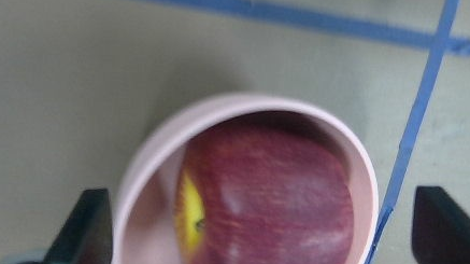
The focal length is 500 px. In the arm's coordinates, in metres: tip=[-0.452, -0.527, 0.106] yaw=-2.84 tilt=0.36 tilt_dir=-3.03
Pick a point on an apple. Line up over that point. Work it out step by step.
Apple: at (264, 212)
Where the gripper would land: (201, 130)
Error right in the image ≈ 0.015 m
Error up in the image ≈ -0.025 m
Image right, in the arm's axes = (cos(yaw), sin(yaw)) = (cos(-2.84), sin(-2.84)) = (-0.955, -0.297)
Image up, in the arm's axes = (-sin(yaw), cos(yaw)) = (0.297, -0.955)
Move = error right * image right + error up * image up = 0.015 * (-0.955, -0.297) + (-0.025) * (0.297, -0.955) = (-0.022, 0.019) m
Target = tip + move = (-0.452, -0.527) + (-0.022, 0.019) = (-0.474, -0.508) m
Distance to move = sqrt((-0.022)^2 + 0.019^2) = 0.029 m
Already lined up (within 0.02 m)? 0.029 >= 0.02, so no
